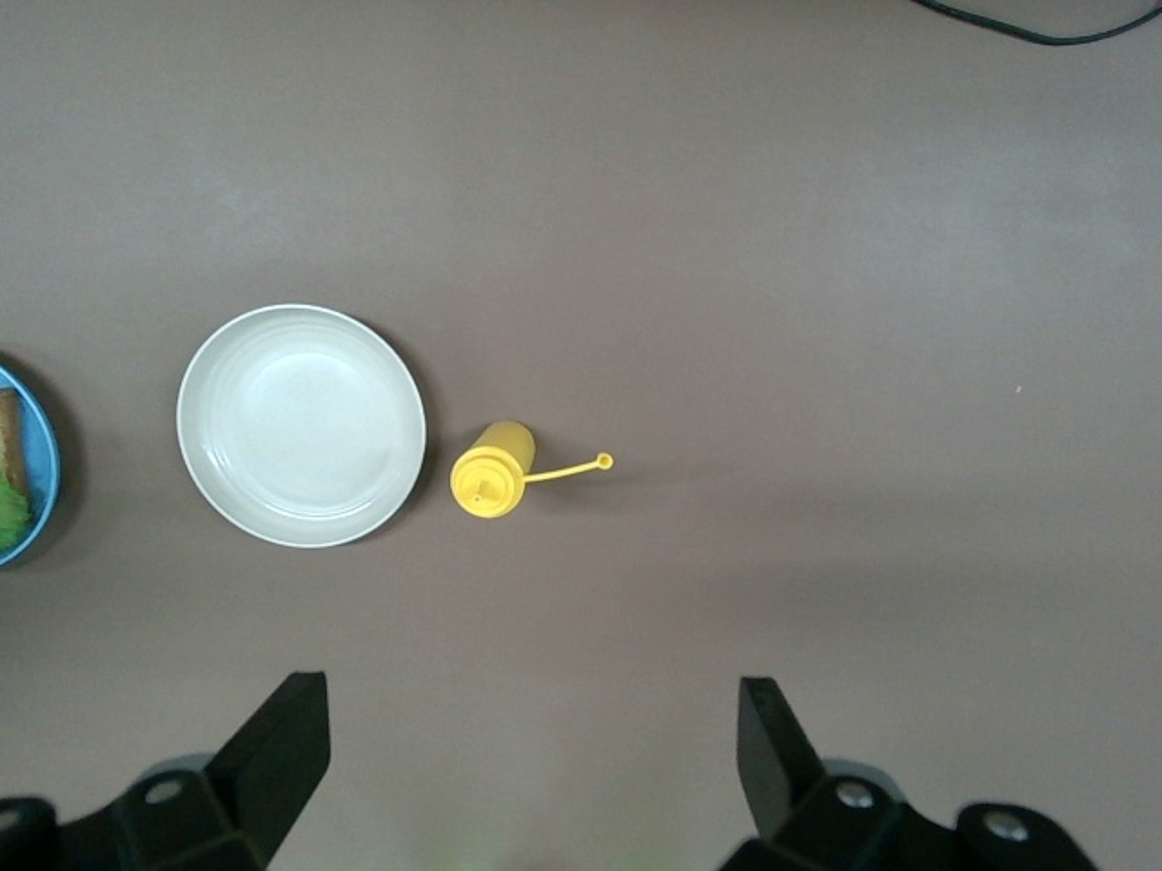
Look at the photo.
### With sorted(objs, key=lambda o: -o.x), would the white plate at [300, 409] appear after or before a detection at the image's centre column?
after

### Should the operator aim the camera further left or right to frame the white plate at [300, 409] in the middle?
left

